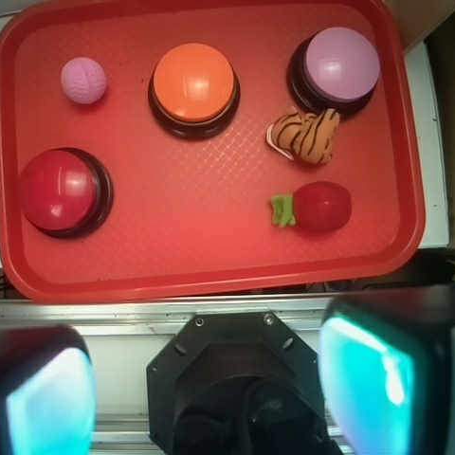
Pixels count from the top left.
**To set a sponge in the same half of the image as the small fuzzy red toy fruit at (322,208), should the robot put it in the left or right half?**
right

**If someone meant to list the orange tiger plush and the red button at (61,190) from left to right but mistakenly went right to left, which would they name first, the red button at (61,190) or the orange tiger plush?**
the orange tiger plush

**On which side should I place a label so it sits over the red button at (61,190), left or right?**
left

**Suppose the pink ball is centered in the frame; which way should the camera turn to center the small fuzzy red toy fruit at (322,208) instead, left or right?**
right

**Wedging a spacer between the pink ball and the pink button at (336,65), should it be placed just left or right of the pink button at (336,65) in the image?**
left

